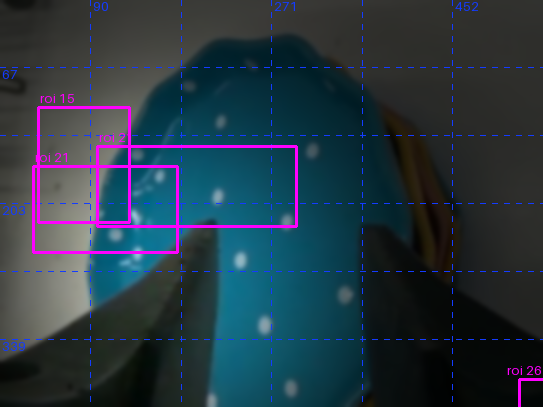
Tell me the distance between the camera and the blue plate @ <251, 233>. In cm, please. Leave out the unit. 32.1
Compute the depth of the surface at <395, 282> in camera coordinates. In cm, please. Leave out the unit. 10.7
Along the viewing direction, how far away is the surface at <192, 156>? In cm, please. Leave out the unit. 34.8
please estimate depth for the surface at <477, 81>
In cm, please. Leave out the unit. 36.6
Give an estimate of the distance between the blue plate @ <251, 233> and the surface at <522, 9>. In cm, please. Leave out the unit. 18.5
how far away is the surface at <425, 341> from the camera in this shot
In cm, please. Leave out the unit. 8.5
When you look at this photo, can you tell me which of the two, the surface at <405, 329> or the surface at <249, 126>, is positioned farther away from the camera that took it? surface at <249, 126>
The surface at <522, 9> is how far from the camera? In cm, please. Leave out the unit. 35.7
